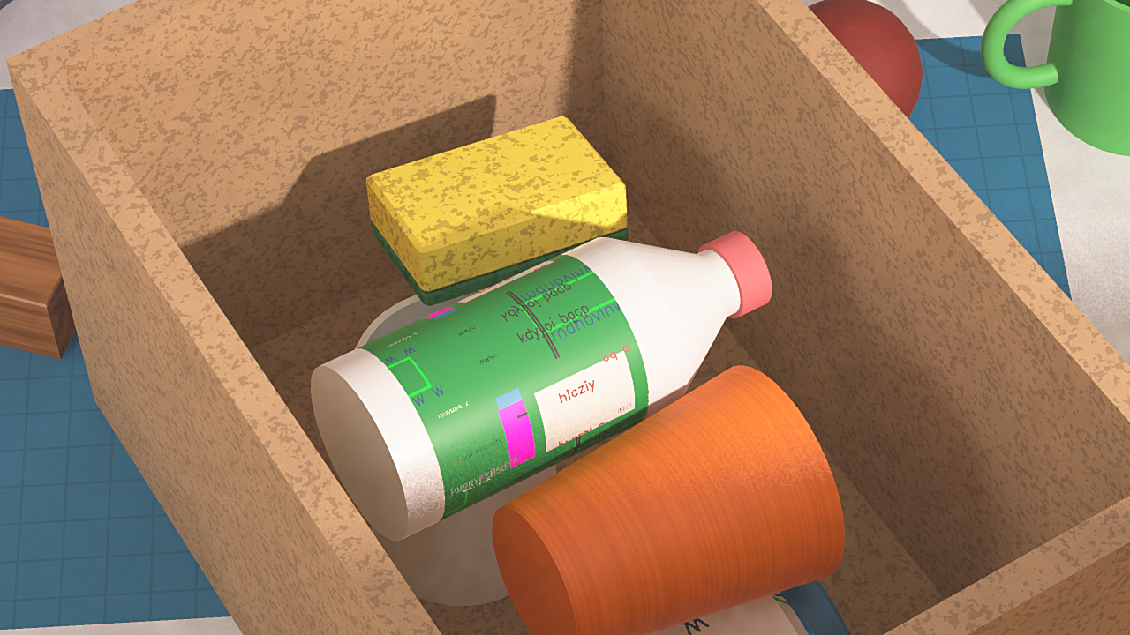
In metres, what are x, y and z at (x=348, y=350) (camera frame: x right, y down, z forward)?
(-0.093, 0.014, 1.261)

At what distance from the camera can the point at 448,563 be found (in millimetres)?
1159

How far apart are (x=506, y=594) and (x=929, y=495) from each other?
175mm

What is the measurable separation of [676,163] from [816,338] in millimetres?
103

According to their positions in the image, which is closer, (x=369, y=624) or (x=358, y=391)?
(x=369, y=624)

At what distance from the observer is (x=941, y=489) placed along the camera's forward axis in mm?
1137

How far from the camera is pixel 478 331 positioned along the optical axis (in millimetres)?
1036

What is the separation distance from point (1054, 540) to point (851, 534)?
0.854 feet

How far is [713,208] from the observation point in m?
1.216

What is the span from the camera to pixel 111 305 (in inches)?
43.68

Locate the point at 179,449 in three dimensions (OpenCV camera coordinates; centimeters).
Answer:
(-14.6, 5.0, 111.9)

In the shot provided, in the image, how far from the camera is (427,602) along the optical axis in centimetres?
118.7

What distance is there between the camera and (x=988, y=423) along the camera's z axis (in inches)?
42.16

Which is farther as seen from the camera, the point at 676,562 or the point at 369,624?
the point at 676,562

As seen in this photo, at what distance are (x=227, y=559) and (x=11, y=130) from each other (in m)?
0.297

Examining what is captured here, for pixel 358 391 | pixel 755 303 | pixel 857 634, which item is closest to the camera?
pixel 358 391

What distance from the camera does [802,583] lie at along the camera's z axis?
41.84 inches

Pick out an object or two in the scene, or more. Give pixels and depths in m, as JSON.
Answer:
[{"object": "sponge", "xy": [494, 208], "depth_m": 1.132}, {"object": "bottle", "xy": [525, 374], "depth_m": 1.032}]
